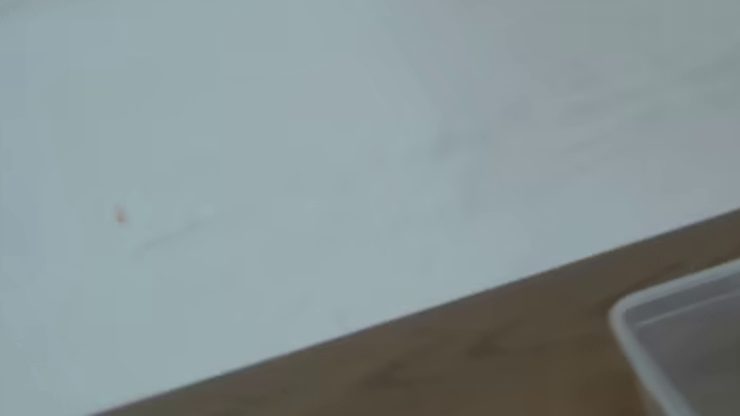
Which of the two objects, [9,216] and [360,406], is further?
[9,216]

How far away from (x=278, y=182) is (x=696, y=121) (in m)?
0.39

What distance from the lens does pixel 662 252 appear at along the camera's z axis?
0.60 metres

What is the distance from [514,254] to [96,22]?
39.7 centimetres

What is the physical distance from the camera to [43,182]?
0.61 m

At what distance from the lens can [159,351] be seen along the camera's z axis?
2.145ft

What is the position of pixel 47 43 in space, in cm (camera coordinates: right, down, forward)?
(-24.2, -12.6, 58.2)

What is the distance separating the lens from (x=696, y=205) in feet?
2.08

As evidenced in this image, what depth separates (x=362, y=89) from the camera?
595 millimetres

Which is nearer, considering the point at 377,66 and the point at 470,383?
the point at 470,383

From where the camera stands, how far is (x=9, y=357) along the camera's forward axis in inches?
25.62

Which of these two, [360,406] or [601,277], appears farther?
[601,277]

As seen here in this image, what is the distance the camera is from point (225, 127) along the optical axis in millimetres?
600

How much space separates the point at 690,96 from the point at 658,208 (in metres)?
0.11

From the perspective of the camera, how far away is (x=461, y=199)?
24.55 inches

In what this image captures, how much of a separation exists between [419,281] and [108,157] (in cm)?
28.1

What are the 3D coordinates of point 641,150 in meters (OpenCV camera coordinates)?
(0.256, -0.055, 0.617)

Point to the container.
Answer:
[703, 410]
